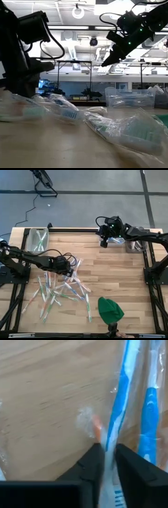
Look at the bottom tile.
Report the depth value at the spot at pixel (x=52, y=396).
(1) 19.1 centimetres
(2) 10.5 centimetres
2
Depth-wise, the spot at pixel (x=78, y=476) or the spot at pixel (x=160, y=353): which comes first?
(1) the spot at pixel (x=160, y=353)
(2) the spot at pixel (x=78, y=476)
2
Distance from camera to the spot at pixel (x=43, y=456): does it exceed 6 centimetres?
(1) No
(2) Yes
2
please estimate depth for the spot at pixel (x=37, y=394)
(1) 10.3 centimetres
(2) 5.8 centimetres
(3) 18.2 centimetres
1
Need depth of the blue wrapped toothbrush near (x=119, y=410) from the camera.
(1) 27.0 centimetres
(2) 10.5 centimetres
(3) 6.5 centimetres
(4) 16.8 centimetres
2
